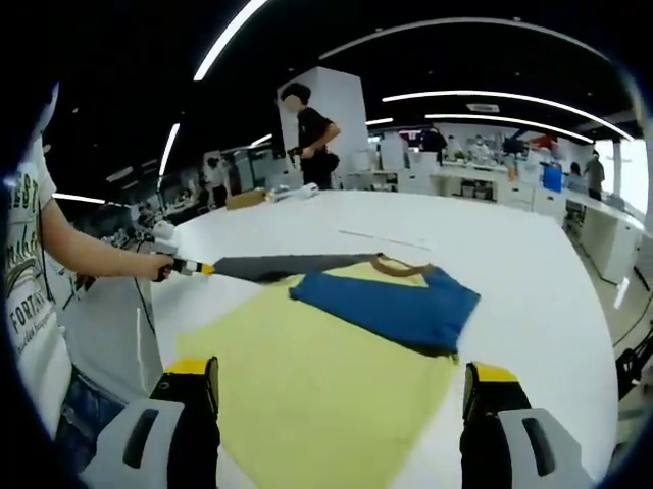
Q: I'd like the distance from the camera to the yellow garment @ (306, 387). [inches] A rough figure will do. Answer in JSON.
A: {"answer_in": 9}
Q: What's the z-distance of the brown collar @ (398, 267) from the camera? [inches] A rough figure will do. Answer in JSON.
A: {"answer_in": 16}
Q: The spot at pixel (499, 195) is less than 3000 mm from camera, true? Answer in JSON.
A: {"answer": true}
